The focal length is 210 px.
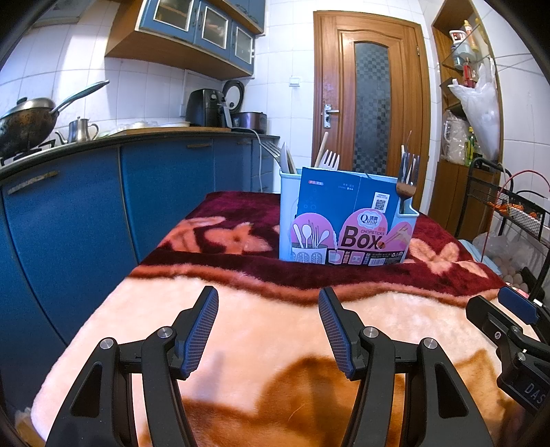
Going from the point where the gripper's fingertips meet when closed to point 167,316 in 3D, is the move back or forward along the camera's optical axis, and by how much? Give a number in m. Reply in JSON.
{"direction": "forward", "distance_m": 0.038}

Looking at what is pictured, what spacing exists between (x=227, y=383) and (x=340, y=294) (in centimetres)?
13.8

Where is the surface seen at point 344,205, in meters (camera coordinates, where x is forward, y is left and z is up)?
(0.224, -0.083, 0.033)

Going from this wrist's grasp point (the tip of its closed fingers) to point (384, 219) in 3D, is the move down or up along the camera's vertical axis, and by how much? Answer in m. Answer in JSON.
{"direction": "up", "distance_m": 0.054}

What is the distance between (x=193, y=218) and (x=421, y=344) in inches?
15.08

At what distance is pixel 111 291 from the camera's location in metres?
0.515

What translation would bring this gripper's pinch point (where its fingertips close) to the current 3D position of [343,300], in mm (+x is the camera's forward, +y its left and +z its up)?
(64, -73, -29)

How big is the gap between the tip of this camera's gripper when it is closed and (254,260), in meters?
0.127

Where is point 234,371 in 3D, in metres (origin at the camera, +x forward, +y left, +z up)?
(0.126, 0.025, -0.096)

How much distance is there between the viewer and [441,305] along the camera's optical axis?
17.2 cm

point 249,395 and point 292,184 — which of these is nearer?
point 249,395

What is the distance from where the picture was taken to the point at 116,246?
0.520 m

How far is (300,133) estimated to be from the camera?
56.56 inches

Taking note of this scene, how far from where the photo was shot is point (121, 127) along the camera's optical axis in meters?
0.682

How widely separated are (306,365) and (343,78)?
162.7 centimetres

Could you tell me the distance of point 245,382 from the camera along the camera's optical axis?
11.9cm

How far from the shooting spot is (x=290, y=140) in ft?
4.864

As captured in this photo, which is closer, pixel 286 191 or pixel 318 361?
pixel 318 361

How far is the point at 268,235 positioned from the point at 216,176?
717mm

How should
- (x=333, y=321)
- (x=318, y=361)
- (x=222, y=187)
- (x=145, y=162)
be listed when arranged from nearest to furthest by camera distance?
(x=333, y=321)
(x=318, y=361)
(x=145, y=162)
(x=222, y=187)

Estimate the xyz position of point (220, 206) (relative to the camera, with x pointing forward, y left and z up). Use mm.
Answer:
(450, 109, 61)

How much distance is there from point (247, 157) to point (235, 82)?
0.695 metres

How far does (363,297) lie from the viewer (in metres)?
0.196

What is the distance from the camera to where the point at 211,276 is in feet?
0.747

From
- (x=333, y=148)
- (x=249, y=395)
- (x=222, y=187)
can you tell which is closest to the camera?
(x=249, y=395)

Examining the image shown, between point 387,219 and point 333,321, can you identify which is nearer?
point 333,321

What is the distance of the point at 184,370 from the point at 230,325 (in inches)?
4.32
